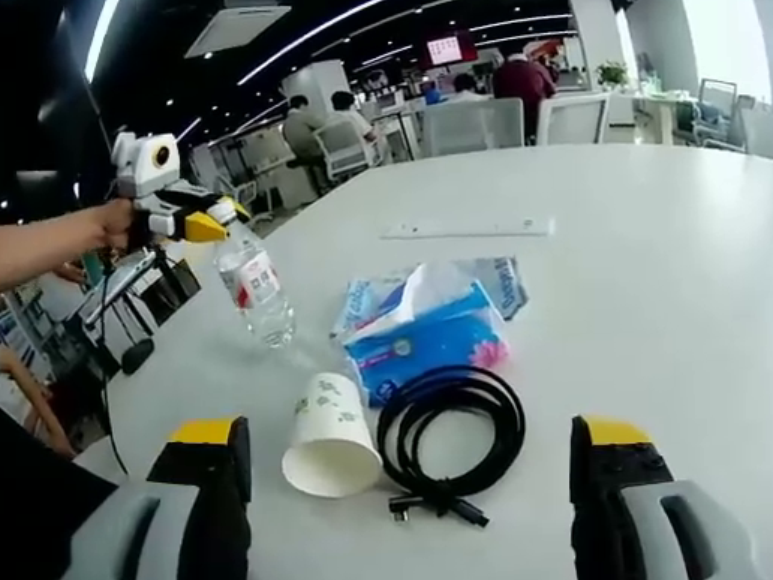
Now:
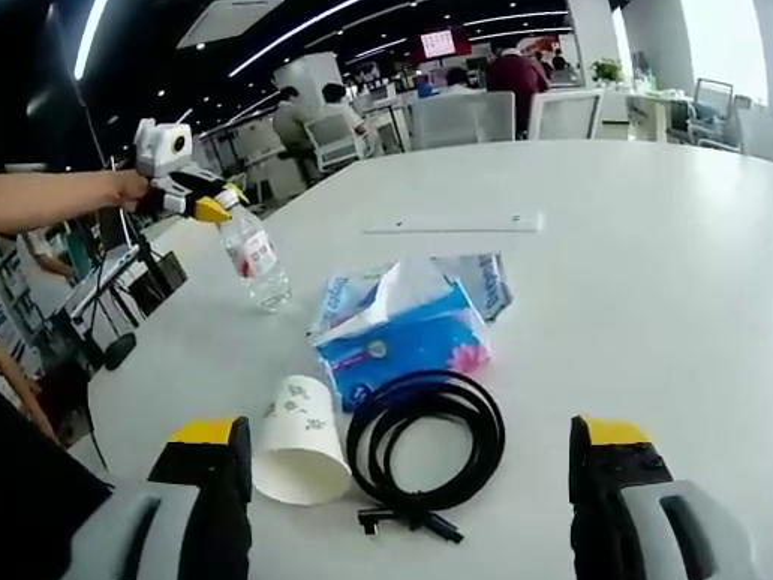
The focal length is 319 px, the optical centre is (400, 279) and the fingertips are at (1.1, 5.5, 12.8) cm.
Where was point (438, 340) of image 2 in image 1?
[459, 338]
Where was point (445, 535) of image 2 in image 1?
[472, 519]
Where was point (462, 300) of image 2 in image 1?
[482, 300]
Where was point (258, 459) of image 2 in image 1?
[293, 451]
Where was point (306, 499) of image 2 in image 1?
[337, 490]
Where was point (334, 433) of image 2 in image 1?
[365, 425]
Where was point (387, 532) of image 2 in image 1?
[416, 518]
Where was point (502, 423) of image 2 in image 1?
[522, 414]
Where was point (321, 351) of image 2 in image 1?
[349, 350]
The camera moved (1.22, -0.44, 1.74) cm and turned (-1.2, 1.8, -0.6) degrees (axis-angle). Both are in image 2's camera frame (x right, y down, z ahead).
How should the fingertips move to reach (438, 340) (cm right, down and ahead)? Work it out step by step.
Match in image 1: (459, 338)
Lens distortion: too large to triangulate
Depth ≈ 25.3 cm
Right of the camera = (x - centre x) · depth / focal length = (438 - 400) · 25.3 / 319 = 3.0 cm
Down from the camera = (y - centre y) · depth / focal length = (340 - 279) · 25.3 / 319 = 4.8 cm
From the fingertips = (right, down, depth) - fingertips = (3.0, 4.8, 25.3) - (1.1, 5.5, 12.8) = (1.9, -0.7, 12.5) cm
Between the fingers? no
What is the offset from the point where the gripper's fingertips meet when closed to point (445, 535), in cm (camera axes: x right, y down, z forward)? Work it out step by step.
Match in image 1: (472, 519)
Lens distortion: too large to triangulate
Depth ≈ 14.7 cm
Right of the camera ≈ 2.7 cm
Down from the camera ≈ 15.7 cm
From the fingertips = (right, down, depth) - fingertips = (2.7, 15.7, 14.7) - (1.1, 5.5, 12.8) = (1.6, 10.2, 1.9) cm
Between the fingers? no
